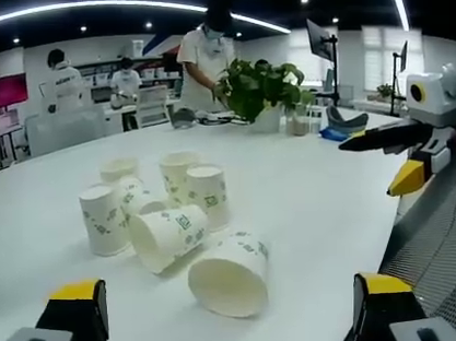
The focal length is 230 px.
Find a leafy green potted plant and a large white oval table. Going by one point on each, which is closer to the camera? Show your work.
Leafy green potted plant: pixel (262, 87), depth: about 80.2 cm
Large white oval table: pixel (310, 206), depth: about 37.9 cm
Compare the depths: 37.9 < 80.2
Closer to the camera: large white oval table
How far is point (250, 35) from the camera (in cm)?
591.2
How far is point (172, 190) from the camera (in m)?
0.378
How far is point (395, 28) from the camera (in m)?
3.514
